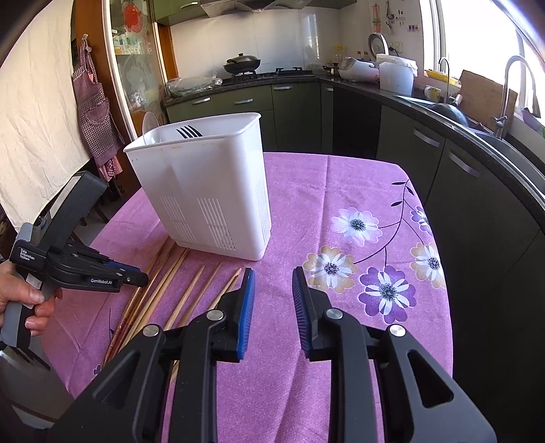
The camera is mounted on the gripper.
Prompt: Need depth of pixel (x=159, y=66) from the camera. Use cm. Format: JSON
Response: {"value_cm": 122.1}

Prompt: What distance is the dark fork seen at (x=189, y=131) from the camera at, in cm? Format: JSON
Response: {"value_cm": 20.3}

Prompt: The holder seen at (x=211, y=190) and pixel (x=313, y=121): which is further from the camera? Format: JSON
Response: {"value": "pixel (x=313, y=121)"}

Prompt: How far do you reckon the holder seen at (x=211, y=190) is from the dark fork seen at (x=189, y=131), in cm? Format: JSON
Response: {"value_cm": 8.4}

